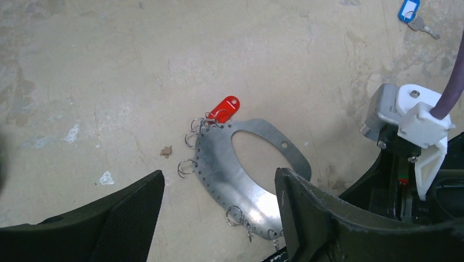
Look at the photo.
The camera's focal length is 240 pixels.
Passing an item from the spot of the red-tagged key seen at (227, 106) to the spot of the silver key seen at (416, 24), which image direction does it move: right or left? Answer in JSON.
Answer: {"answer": "right"}
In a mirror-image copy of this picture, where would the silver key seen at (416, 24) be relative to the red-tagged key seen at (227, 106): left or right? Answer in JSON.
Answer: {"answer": "left"}
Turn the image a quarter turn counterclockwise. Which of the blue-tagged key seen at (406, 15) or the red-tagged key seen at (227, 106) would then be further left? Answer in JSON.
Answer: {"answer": "the blue-tagged key"}
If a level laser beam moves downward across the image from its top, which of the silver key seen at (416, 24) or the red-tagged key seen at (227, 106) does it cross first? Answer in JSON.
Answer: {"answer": "the silver key"}
